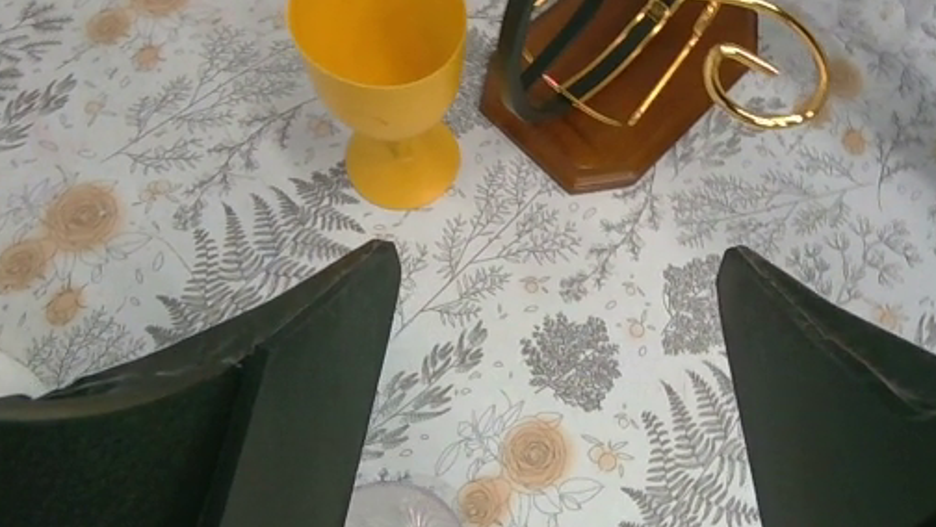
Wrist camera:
Prompt: You're trying to reach the yellow goblet at 379,15. Move left or right?
Response: left

Prompt: Along the gripper's pointing direction, how far is the fingertip plane from the yellow goblet at 379,15? [inches] No need to be exact. Leave out the unit.
Response: 9

